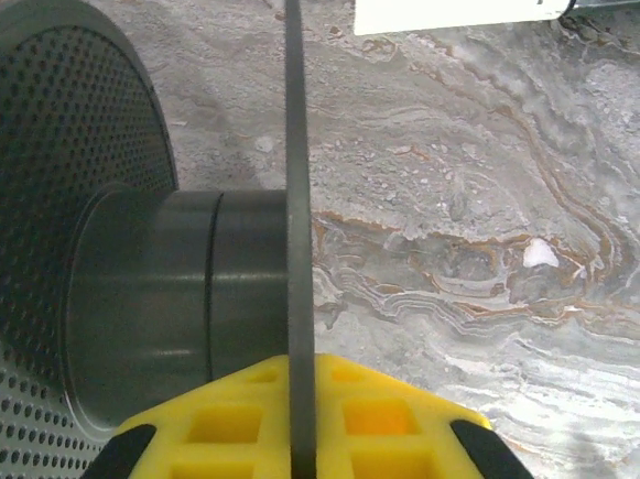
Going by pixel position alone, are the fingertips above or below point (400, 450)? Above.
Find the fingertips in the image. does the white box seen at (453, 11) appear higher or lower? Higher.
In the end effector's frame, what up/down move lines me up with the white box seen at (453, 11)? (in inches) 2.8 inches up.
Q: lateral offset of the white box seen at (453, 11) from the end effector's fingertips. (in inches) 3.4 inches right.
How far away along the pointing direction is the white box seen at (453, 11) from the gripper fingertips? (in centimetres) 19.8 centimetres.
